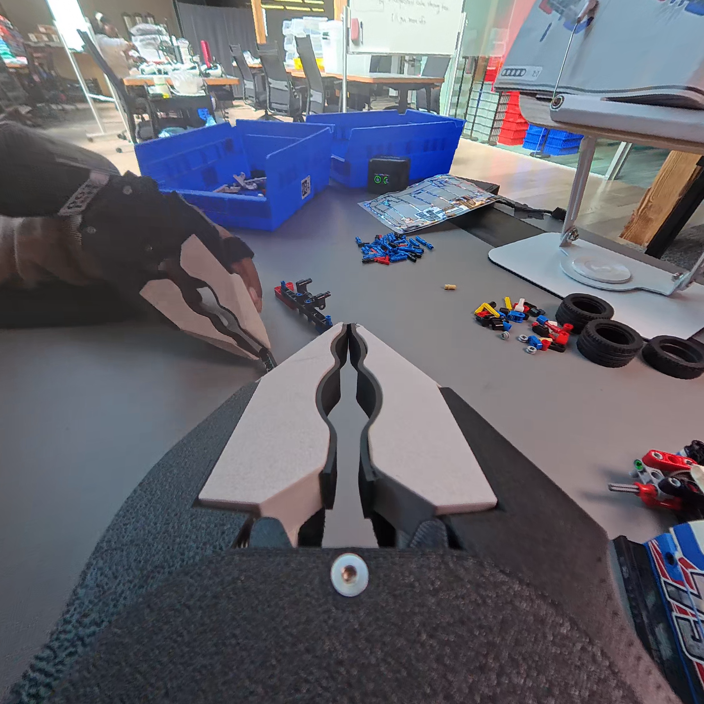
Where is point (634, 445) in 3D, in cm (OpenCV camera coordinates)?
(19.7, 6.6, 21.9)

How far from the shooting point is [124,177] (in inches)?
9.05

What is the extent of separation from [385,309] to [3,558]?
31.9 centimetres

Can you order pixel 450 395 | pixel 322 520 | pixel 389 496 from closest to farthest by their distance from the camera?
pixel 389 496, pixel 450 395, pixel 322 520

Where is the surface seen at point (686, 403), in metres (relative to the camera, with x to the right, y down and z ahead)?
(0.262, 0.041, 0.246)

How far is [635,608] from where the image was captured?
0.150 metres

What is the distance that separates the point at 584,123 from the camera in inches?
12.43

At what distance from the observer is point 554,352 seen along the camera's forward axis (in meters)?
0.290

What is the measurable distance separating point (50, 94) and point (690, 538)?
7209 millimetres

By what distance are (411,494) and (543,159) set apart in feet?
17.023

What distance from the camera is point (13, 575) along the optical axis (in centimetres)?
16.0

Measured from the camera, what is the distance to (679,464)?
0.179m

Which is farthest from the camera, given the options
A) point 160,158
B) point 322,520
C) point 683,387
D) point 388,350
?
point 160,158

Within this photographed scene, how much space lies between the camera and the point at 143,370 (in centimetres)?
26.8

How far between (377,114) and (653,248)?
5.516 feet

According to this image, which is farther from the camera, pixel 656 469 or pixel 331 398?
pixel 656 469

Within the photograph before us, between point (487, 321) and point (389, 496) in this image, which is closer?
point (389, 496)

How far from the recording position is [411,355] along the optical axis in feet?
0.934

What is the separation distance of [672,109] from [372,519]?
15.09 inches

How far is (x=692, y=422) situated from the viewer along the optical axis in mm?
233

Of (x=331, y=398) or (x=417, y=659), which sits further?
(x=331, y=398)

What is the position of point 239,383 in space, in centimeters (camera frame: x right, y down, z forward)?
(-9.2, 2.6, 25.9)

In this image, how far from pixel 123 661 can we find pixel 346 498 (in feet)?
0.525
